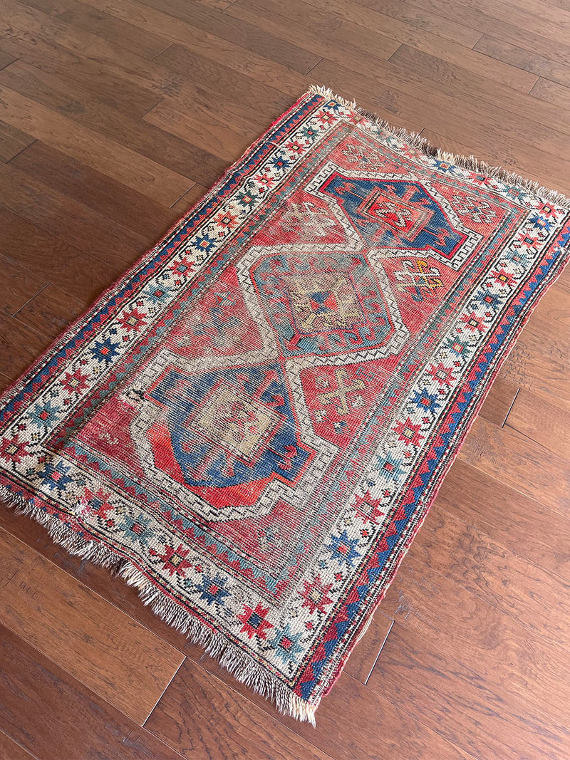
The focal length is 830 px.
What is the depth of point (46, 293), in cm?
222.1
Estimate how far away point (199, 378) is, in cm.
211.1
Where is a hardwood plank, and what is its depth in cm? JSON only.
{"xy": [97, 191], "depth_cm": 240.7}
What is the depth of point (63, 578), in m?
1.894
